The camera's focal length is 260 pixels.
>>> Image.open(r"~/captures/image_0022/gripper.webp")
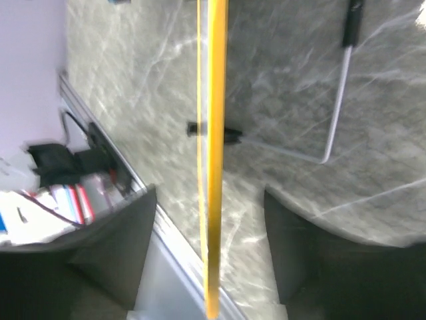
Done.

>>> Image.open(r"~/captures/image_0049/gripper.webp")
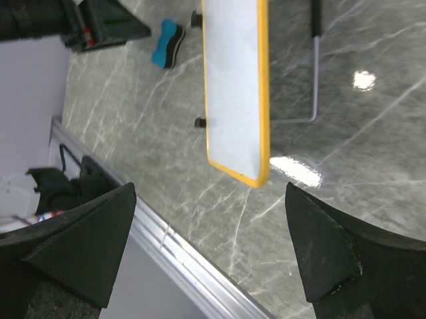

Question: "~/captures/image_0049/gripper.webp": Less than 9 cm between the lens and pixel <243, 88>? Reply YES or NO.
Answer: NO.

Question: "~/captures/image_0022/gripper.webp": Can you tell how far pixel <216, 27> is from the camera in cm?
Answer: Roughly 8.4 cm.

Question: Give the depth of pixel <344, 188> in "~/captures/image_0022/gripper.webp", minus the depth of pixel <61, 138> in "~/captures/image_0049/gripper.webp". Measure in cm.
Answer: -48.1 cm.

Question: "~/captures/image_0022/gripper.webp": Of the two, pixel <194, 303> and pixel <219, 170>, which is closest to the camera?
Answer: Pixel <219, 170>.

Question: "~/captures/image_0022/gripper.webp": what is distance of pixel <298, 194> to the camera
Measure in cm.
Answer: Roughly 26.0 cm.

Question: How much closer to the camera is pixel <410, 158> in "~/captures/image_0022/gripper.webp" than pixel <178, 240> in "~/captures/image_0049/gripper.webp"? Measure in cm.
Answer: 27.8 cm.

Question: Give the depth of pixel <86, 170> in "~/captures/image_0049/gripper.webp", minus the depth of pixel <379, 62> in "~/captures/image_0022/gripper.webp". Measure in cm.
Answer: 42.9 cm.

